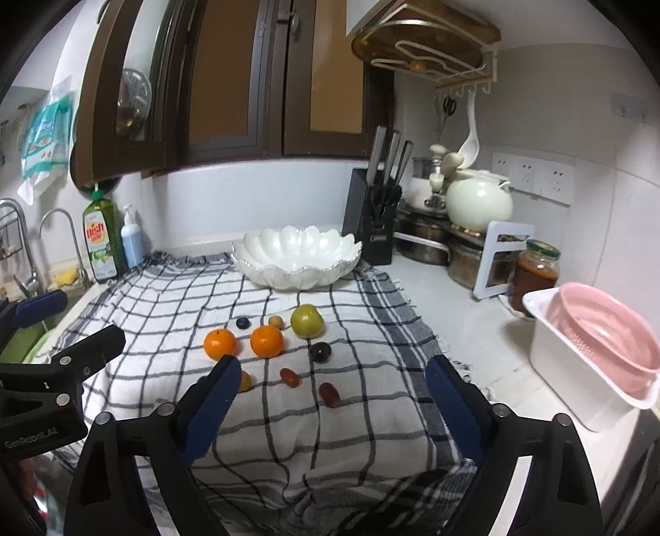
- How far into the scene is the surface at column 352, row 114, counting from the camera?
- 67.9 centimeters
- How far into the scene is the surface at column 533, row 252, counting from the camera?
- 37.9 centimeters
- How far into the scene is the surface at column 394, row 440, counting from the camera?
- 20.9 centimeters
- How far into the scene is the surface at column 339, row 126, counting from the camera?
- 68.7 centimeters
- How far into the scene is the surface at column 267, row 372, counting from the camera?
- 29.6 centimeters
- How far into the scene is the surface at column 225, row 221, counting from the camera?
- 64.3 centimeters
